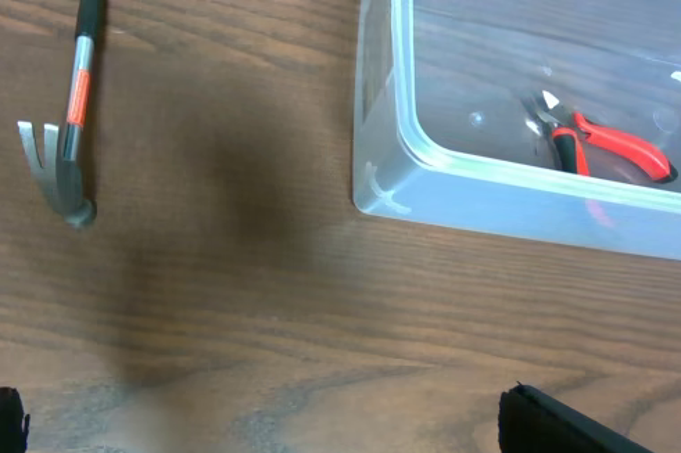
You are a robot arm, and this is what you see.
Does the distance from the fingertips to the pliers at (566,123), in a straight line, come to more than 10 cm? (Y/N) Y.
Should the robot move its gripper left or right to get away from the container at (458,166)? Left.
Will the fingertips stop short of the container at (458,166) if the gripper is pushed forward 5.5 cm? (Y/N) Y.
